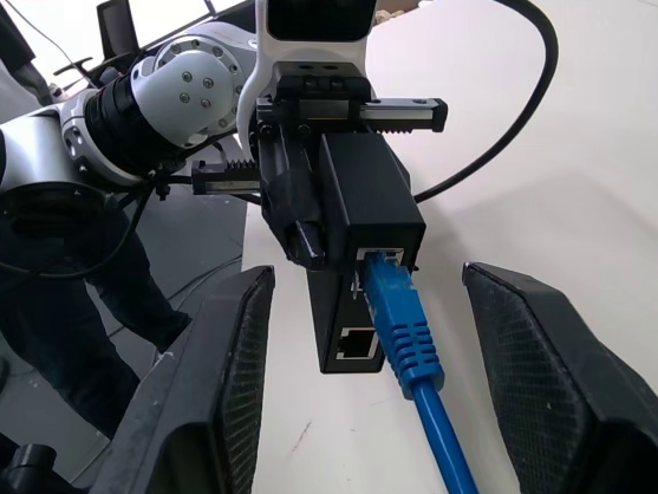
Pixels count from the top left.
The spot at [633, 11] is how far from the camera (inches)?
About 15.5 inches.
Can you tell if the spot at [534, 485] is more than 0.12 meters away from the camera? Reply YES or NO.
NO
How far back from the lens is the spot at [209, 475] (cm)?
Estimated at 6.2 centimeters.
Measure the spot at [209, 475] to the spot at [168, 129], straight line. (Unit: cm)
I'd say 23.8 centimeters.
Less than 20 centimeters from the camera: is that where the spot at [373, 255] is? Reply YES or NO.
YES
